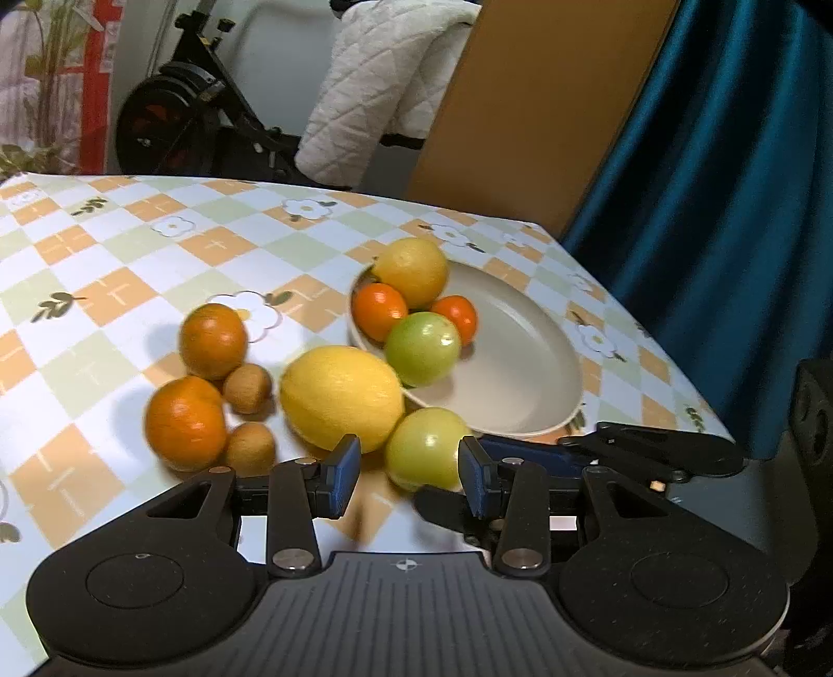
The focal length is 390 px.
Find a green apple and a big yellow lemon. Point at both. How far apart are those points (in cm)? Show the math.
Green apple: at (426, 448), depth: about 18.1 cm
Big yellow lemon: at (341, 396), depth: about 18.0 cm
Gap in the image plane: about 4.7 cm
Depth gap = 18.1 - 18.0 = 0.1 cm
Straight-line distance = sqrt(gap in the image plane^2 + depth gap^2) = sqrt(4.7^2 + 0.1^2) = 4.7 cm
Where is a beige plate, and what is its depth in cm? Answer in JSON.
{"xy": [524, 360], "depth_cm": 31.6}
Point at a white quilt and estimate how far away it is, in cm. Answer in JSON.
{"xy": [374, 89], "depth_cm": 65.5}
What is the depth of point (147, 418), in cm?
14.7
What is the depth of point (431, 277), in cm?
28.6
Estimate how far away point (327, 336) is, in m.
0.271
